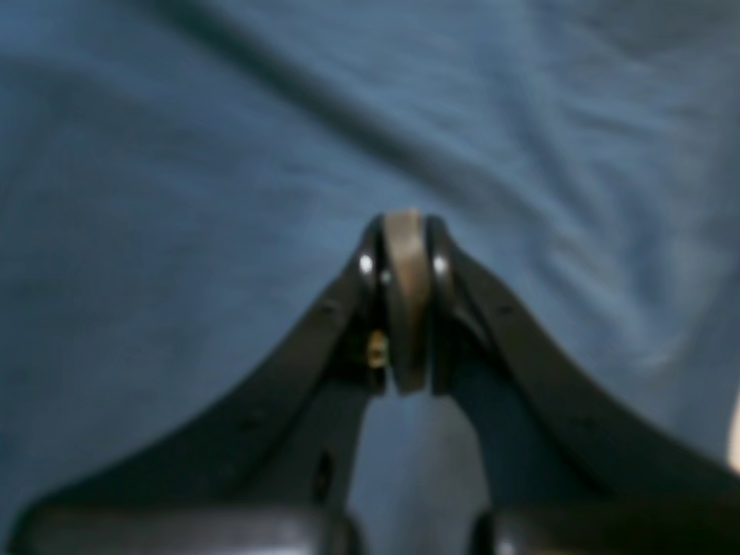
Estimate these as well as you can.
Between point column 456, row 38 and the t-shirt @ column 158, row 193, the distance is 14.7 cm.
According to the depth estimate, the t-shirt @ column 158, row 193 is 18.0 cm from the camera.
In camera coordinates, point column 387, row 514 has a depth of 17.3 cm.
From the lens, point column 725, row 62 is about 21.1 cm away.
